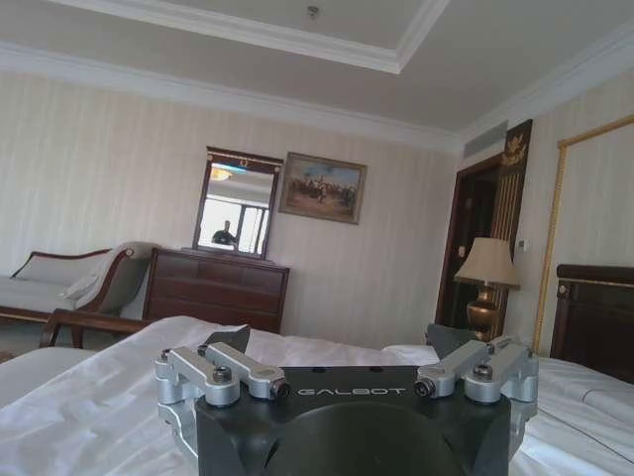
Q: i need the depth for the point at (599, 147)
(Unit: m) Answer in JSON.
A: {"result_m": 2.1}
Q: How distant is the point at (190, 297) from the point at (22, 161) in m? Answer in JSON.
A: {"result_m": 2.0}
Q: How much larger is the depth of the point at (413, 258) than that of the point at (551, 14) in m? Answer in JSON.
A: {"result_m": 1.8}
